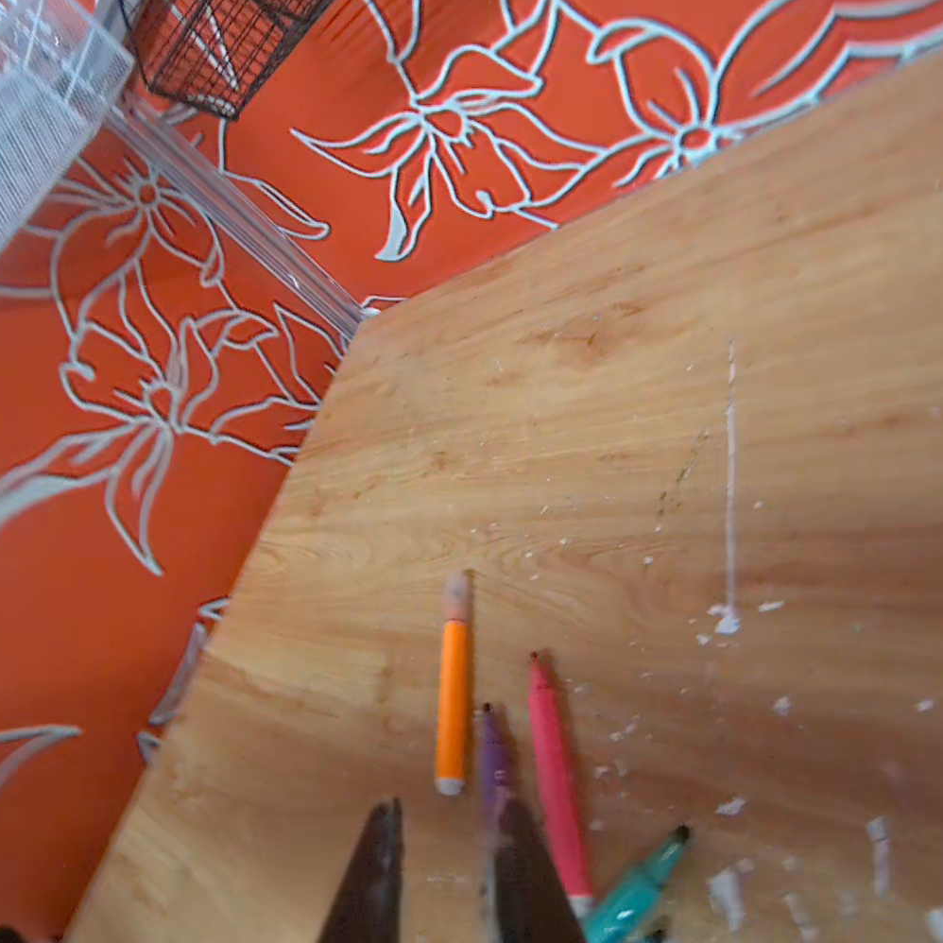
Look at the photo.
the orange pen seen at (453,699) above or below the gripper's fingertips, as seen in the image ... Above
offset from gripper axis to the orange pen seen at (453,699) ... Right by 5 mm, down by 203 mm
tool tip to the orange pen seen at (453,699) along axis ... 225 mm
